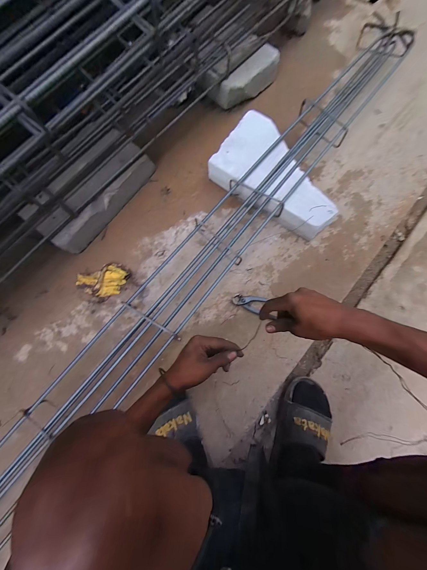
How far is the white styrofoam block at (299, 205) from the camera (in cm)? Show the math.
Endpoints: (225, 138), (332, 221)
Real size ≈ 36.8 cm
Size in pixels = √((332 − 225)² + (221 − 138)²) = 135 px
Focal length ≈ 230 px
Depth = focal length × real size / size in pixels = 230 × 36.8 / 135 = 62.7 cm
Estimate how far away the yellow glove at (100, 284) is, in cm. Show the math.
Endpoints: (77, 286), (127, 269)
Real size ≈ 14.0 cm
Size in pixels = √((127 − 77)² + (286 − 269)²) = 53 px
Depth = focal length × real size / size in pixels = 230 × 14.0 / 53 = 60.8 cm
